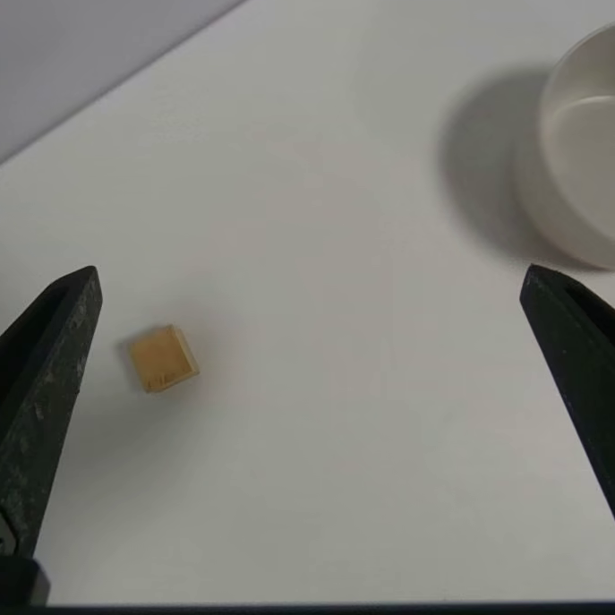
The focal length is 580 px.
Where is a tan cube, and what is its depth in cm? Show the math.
Pixel: (160, 356)
Edge pixels: (136, 371), (188, 346)
Size in pixels = √((188 - 136)² + (371 - 346)²) = 58 px
Physical size ≈ 2.8 cm
Depth = focal length × physical size / size in pixels = 580 × 2.8 / 58 = 28.0 cm
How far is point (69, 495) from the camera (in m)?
0.299
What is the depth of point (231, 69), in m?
0.337
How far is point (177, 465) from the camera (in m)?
0.297
